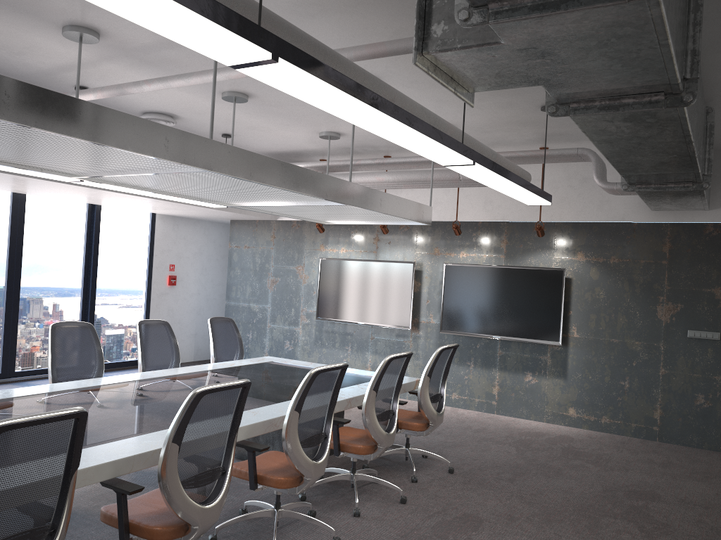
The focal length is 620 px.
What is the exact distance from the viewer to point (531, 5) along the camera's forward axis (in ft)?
6.83

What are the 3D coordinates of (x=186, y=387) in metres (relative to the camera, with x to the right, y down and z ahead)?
(-1.38, 0.93, 4.97)

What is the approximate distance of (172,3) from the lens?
5.89ft

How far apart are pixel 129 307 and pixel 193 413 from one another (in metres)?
7.61

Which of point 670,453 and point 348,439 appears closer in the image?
point 348,439

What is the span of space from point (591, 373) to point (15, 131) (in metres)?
6.68

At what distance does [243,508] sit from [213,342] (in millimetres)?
2600

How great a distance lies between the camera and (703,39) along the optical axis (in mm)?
3996

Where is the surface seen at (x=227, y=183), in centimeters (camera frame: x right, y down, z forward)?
(-94, -62, 443)

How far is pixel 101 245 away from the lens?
9.52m

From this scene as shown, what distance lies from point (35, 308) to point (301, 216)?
4506 mm

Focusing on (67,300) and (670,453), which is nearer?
(670,453)

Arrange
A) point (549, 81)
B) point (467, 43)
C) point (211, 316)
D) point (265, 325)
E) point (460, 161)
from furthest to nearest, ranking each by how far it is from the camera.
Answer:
point (211, 316)
point (265, 325)
point (460, 161)
point (549, 81)
point (467, 43)

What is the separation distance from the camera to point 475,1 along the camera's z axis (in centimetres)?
214

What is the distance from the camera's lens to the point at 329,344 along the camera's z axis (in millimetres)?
9537

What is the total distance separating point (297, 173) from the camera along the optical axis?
4.55m

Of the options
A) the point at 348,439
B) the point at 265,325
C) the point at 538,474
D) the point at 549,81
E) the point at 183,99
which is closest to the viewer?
the point at 549,81

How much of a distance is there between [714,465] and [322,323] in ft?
17.8

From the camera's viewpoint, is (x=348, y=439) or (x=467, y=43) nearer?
(x=467, y=43)

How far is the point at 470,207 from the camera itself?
8.47 metres

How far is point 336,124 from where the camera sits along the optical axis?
6.80 m

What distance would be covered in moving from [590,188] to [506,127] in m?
1.81

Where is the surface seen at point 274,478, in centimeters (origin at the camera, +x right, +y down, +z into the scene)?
(-52, 126, 377)
